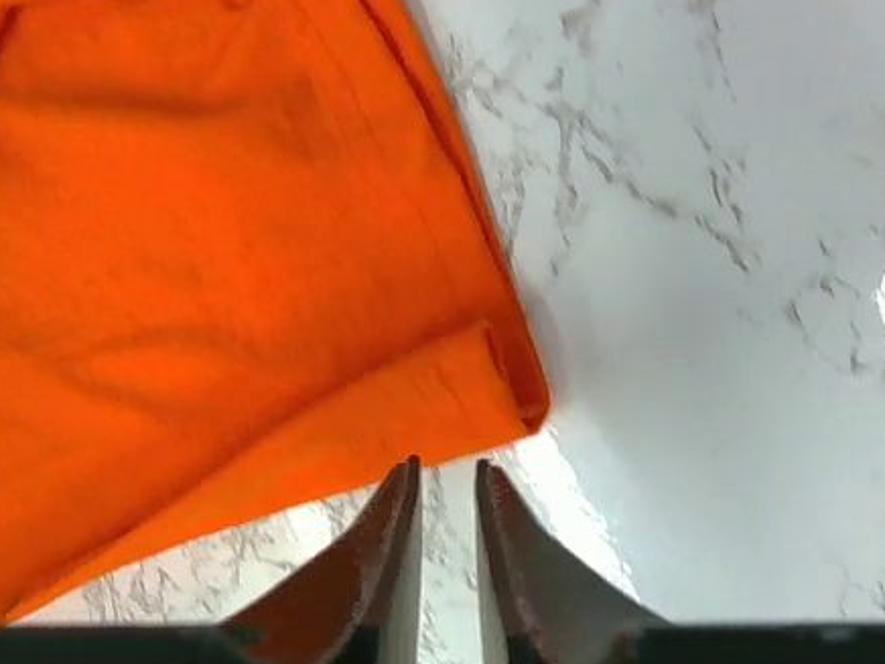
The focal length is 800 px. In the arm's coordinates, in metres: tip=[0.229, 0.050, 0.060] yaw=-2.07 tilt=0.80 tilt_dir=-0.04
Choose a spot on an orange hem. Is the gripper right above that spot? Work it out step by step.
Orange hem: pixel (482, 380)
Going straight down, the gripper lands at: (518, 433)
Gap right in the picture ~ -0.009 m
Gap up in the picture ~ 0.012 m
Picture right, in the arm's axes = (cos(yaw), sin(yaw)) = (cos(-2.07), sin(-2.07)) = (-0.479, -0.878)
Picture up, in the arm's axes = (-sin(yaw), cos(yaw)) = (0.878, -0.479)
Move = gap right * picture right + gap up * picture up = -0.009 * (-0.479, -0.878) + 0.012 * (0.878, -0.479) = (0.015, 0.002) m
Target = tip + move = (0.229, 0.050) + (0.015, 0.002) = (0.244, 0.052) m
Length of the move = sqrt(0.015**2 + 0.002**2) = 0.015 m
Lined up (within 0.02 m)? 0.015 < 0.02, so yes
